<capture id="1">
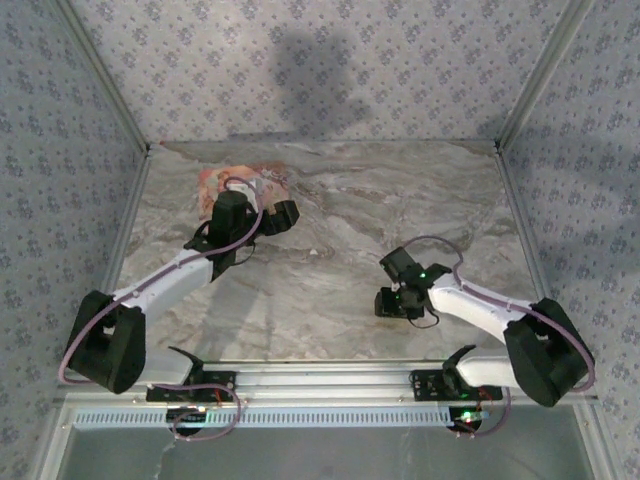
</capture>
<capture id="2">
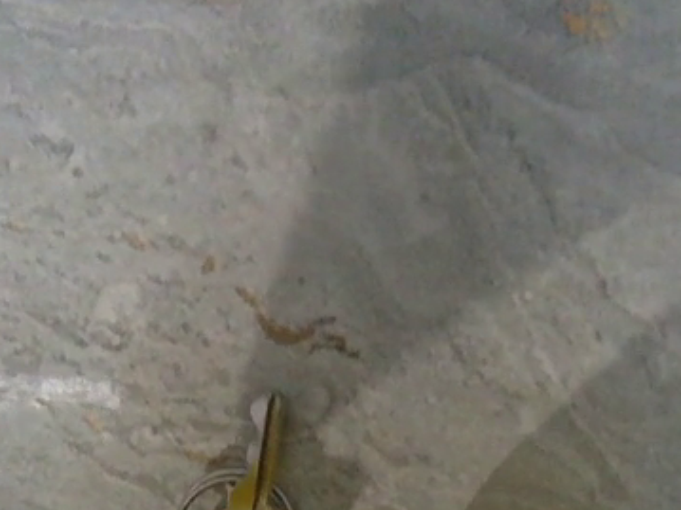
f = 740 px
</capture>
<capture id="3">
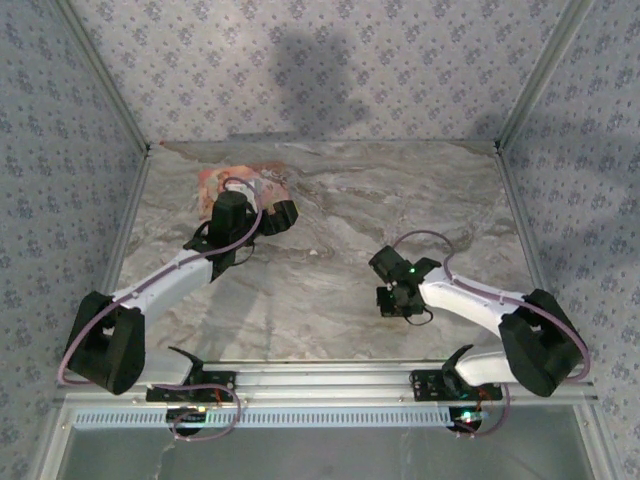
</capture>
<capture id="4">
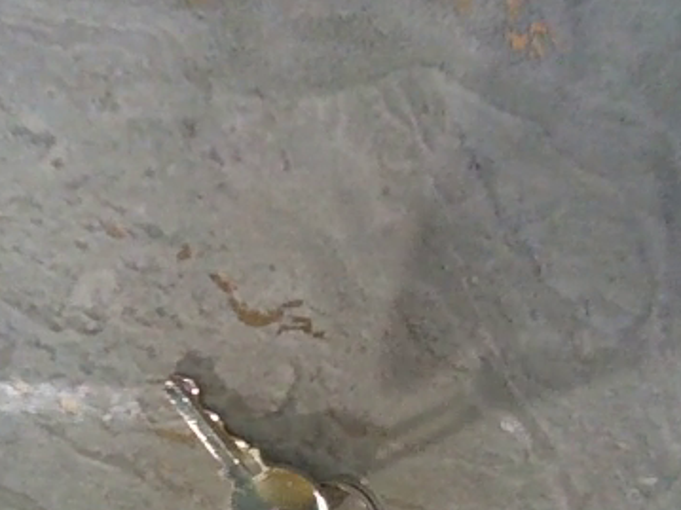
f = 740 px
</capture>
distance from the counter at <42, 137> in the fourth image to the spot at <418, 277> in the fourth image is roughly 4.9 centimetres
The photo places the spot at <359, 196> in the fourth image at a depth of 9.2 centimetres.
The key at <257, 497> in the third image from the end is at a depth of 9.1 centimetres.
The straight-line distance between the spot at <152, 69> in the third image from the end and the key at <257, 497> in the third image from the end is 5.3 centimetres.
